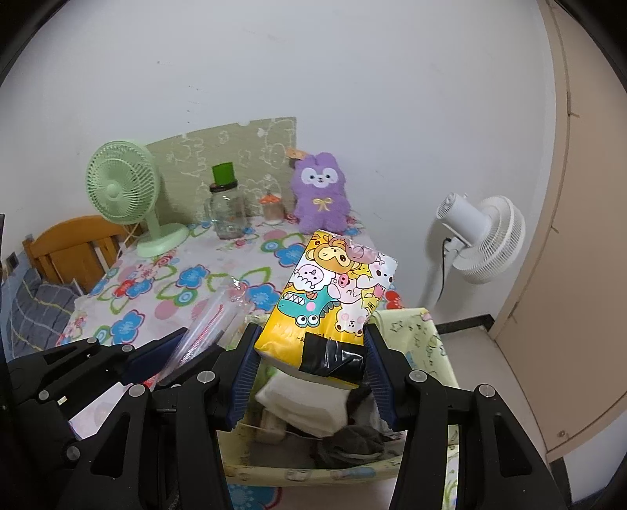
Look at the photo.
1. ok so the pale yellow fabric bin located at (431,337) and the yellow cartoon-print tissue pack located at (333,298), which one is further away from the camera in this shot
The pale yellow fabric bin.
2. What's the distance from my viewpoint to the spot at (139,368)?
About 9.8 cm.
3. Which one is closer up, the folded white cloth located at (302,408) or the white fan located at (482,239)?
The folded white cloth.
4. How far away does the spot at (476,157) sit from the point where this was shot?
About 60.3 cm.
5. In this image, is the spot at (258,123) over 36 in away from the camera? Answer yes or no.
No.
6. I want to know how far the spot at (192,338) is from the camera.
About 12.1 cm.
